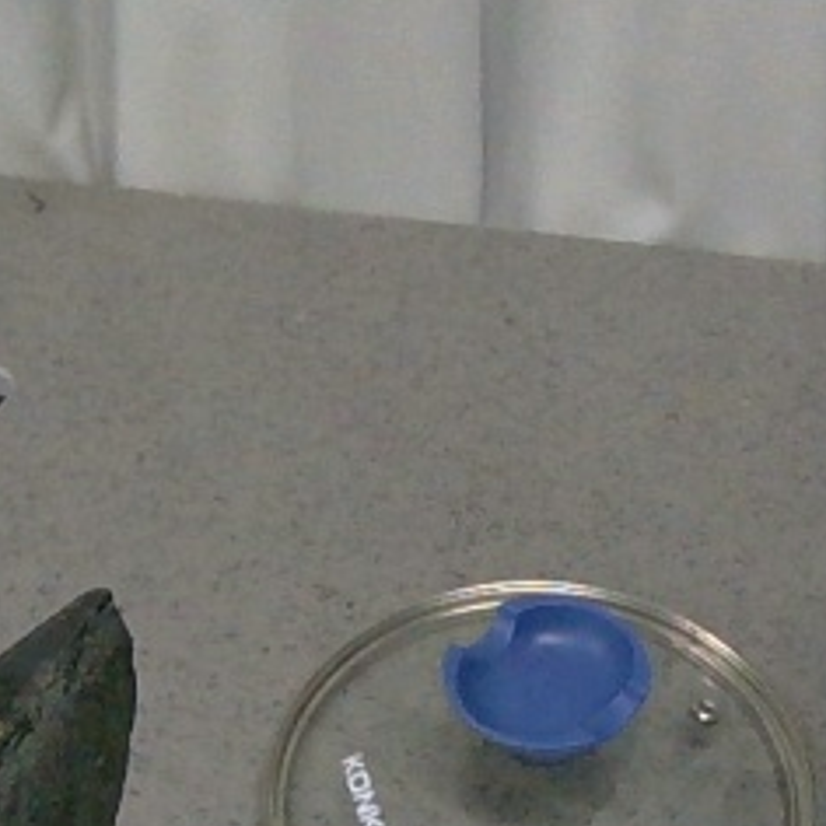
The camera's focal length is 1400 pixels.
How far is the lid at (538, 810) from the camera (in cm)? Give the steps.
True size ≈ 16.7 cm
Opposite edges: (267, 810), (810, 810)
Apparent size = 810 − 267 = 543 px
Depth = focal length × true size ÷ apparent size = 1400 × 16.7 ÷ 543 = 43.1 cm
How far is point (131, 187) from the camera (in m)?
0.770
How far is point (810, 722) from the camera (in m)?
0.471
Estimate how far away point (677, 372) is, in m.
0.646
